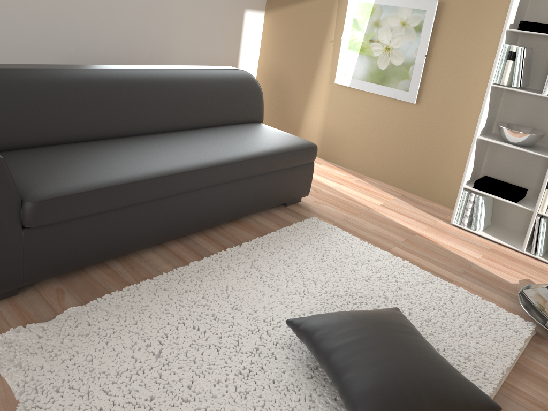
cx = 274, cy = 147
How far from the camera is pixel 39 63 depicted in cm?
335

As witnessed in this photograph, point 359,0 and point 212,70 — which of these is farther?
point 359,0

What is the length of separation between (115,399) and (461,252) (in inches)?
90.0

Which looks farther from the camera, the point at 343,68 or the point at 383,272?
the point at 343,68

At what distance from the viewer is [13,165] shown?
2167 millimetres

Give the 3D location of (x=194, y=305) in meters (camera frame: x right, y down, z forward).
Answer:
(-0.35, 0.70, 2.09)

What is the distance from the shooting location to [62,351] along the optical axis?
171 centimetres

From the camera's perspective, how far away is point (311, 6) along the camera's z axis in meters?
4.44

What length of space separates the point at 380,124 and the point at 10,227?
302 cm

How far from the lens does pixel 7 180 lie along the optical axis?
1.82 metres

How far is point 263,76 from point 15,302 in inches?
135

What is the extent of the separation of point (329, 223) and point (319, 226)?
0.58 ft

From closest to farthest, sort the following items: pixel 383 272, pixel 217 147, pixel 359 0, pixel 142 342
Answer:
pixel 142 342
pixel 383 272
pixel 217 147
pixel 359 0

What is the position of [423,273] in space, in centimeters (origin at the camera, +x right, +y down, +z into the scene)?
(84, 71, 264)

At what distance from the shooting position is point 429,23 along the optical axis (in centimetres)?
368

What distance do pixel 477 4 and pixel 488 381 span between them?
261 cm

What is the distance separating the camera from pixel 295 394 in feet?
5.60

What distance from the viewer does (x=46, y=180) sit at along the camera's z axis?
6.75ft

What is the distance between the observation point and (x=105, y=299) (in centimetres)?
205

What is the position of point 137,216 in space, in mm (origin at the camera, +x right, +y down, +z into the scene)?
(-676, 344, 2339)

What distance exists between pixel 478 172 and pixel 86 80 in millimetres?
2805

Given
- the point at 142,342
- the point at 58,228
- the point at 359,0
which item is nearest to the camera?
the point at 142,342

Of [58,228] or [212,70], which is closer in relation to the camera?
[58,228]
